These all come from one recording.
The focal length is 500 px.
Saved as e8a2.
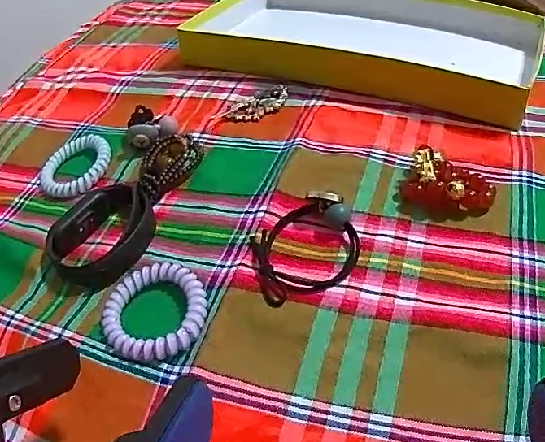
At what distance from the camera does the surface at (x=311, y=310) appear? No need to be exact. 213mm
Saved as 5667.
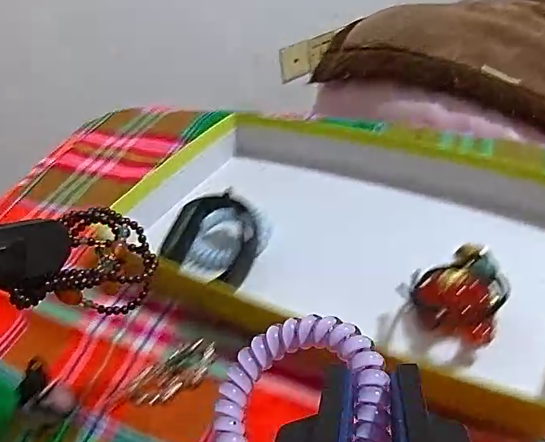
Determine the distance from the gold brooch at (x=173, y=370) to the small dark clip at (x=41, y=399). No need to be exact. 74mm
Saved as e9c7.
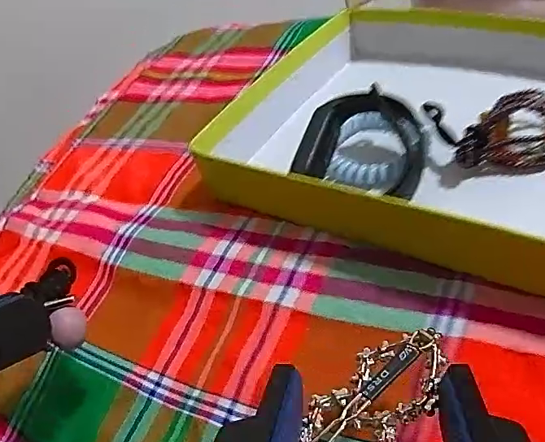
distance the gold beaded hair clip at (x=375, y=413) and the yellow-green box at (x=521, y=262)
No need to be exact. 67mm
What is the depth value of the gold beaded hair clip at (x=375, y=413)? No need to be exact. 143mm
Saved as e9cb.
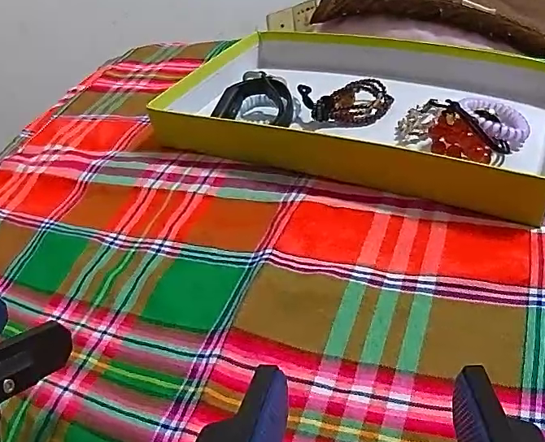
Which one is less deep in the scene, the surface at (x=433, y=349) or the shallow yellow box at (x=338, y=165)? the surface at (x=433, y=349)
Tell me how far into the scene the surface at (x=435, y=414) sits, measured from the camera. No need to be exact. 173mm
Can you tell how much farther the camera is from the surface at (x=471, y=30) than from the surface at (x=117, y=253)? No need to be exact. 180mm
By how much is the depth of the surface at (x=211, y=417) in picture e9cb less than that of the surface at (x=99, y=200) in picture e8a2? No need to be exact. 81mm
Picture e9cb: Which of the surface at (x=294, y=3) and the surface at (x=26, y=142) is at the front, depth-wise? the surface at (x=26, y=142)
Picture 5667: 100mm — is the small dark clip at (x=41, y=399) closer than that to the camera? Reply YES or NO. NO
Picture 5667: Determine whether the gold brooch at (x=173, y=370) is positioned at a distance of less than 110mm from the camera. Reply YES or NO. NO
